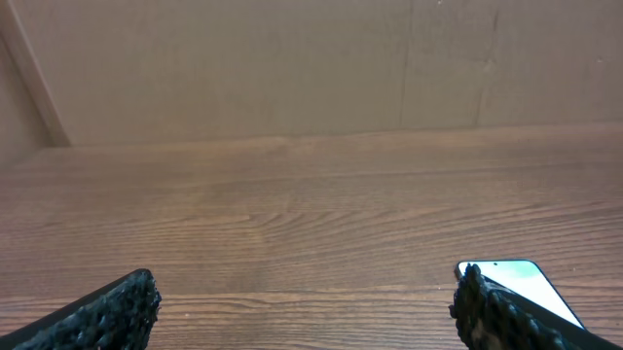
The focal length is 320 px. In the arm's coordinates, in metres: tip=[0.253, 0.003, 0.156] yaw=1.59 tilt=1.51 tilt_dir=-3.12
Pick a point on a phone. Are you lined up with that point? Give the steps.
Phone: pixel (518, 275)
Going straight down, the gripper lands: below the picture
Offset right in the picture: about 0.185 m
Offset up in the picture: about 0.138 m
Picture right, in the arm's axes = (cos(yaw), sin(yaw)) = (cos(1.59), sin(1.59)) = (-0.019, 1.000)
Picture up, in the arm's axes = (-sin(yaw), cos(yaw)) = (-1.000, -0.019)
Move = offset right * picture right + offset up * picture up = 0.185 * (-0.019, 1.000) + 0.138 * (-1.000, -0.019) = (-0.142, 0.182) m
Goal = tip + move = (0.253, 0.003) + (-0.142, 0.182) = (0.111, 0.185) m
Length of the move = sqrt((-0.142)^2 + 0.182^2) = 0.231 m
Lined up (within 0.02 m)? 0.231 >= 0.02, so no
